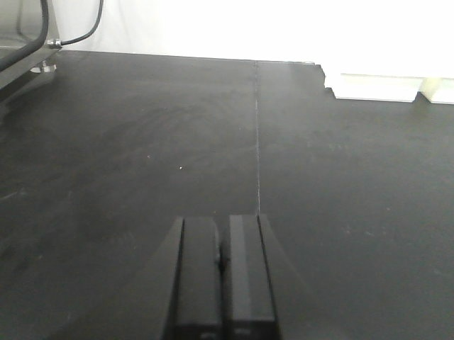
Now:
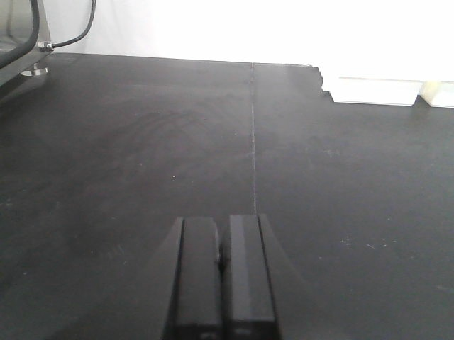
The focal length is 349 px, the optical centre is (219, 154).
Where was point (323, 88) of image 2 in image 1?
[326, 85]
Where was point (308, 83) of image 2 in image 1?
[310, 80]
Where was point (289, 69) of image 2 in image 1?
[292, 67]
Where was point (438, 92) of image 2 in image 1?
[438, 89]
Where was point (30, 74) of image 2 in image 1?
[39, 70]
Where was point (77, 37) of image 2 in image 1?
[85, 35]
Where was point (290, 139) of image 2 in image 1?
[293, 133]
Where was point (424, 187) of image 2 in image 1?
[423, 179]
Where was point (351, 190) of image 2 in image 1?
[352, 181]
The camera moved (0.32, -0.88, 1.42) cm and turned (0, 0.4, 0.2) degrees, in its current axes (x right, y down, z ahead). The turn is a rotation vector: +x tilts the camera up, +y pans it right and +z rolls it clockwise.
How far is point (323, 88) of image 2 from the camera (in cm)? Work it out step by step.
Same point in image 1: (326, 85)
Lens distortion: small
Corrected for the turn = (326, 85) rotated by (0, -0.4, -0.2) degrees = (323, 85)
Disparity in y = 85 - 88 = -3 px, too small to triangulate
Depth ~ 63.8 cm
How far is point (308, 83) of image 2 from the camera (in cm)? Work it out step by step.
Same point in image 1: (310, 80)
Lens distortion: small
Corrected for the turn = (310, 80) rotated by (0, -0.4, -0.2) degrees = (307, 80)
Disparity in y = 80 - 83 = -3 px, too small to triangulate
Depth ~ 66.6 cm
